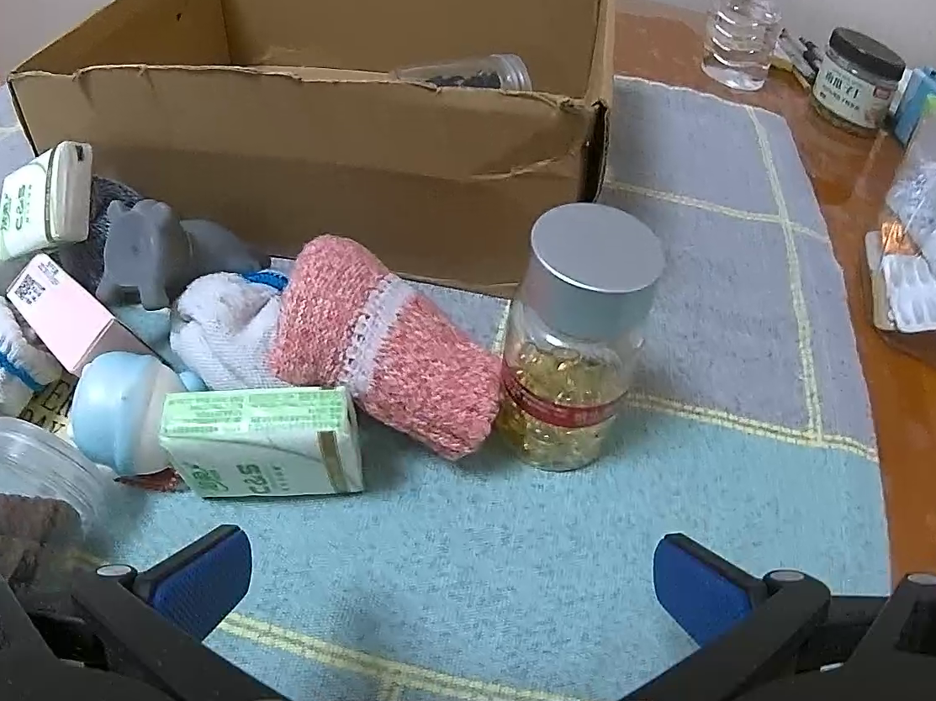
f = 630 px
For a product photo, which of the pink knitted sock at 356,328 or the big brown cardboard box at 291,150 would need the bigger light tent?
the big brown cardboard box
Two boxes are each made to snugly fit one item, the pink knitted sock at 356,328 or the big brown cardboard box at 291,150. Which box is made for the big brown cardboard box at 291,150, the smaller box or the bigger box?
the bigger box
